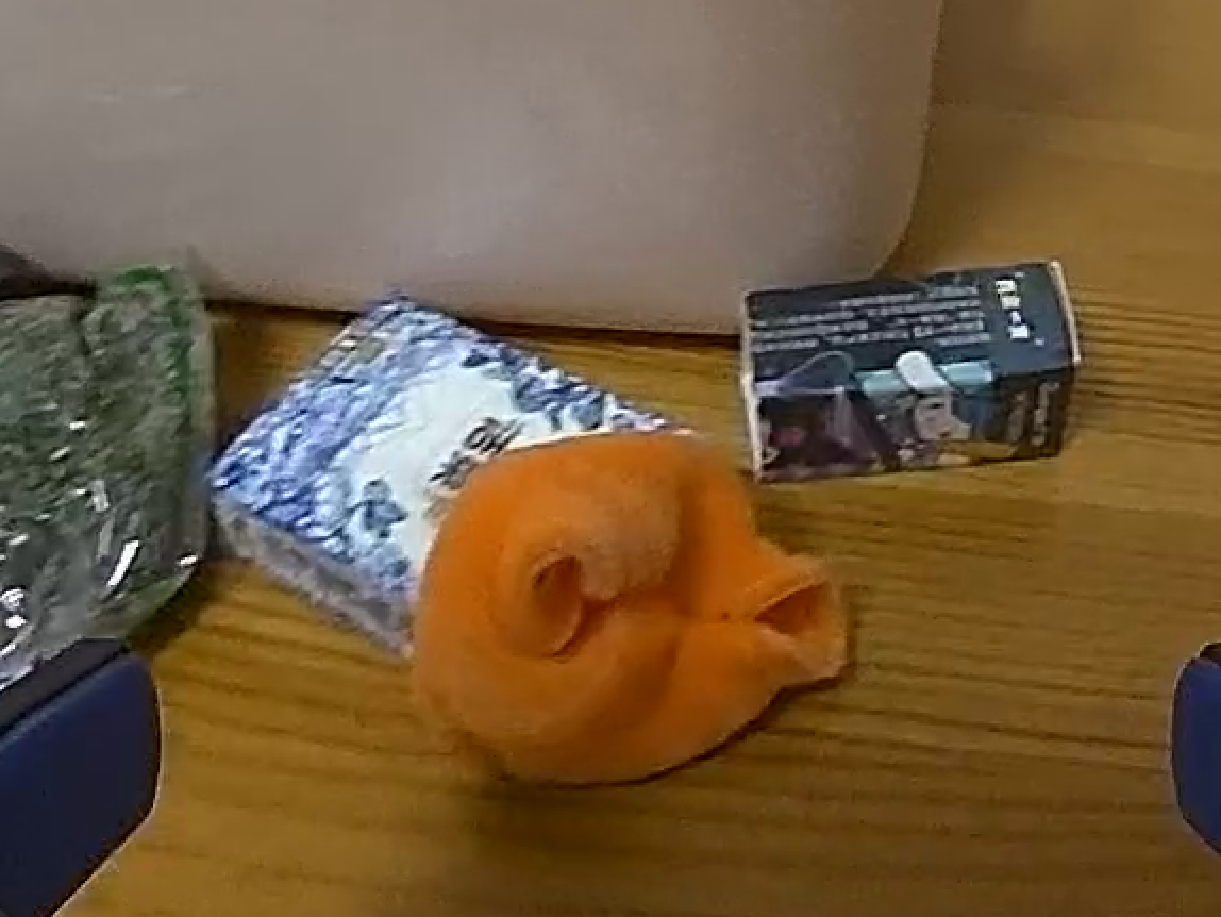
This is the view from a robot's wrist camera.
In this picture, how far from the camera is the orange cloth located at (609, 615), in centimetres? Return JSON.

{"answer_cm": 20.1}

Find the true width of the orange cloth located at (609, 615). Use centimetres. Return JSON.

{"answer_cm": 5.1}

